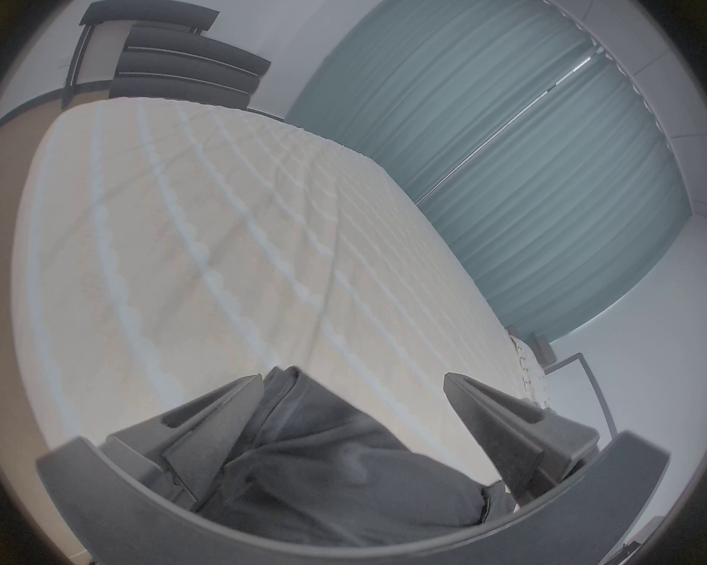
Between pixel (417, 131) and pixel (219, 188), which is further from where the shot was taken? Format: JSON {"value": "pixel (417, 131)"}
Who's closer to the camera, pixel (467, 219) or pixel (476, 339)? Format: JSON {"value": "pixel (476, 339)"}
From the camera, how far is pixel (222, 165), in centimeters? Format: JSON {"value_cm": 23.6}
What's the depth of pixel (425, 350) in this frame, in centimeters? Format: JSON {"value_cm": 32.4}
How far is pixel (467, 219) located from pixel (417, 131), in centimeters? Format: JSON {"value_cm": 79.3}
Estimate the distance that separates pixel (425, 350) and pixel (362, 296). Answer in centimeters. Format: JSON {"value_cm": 15.3}
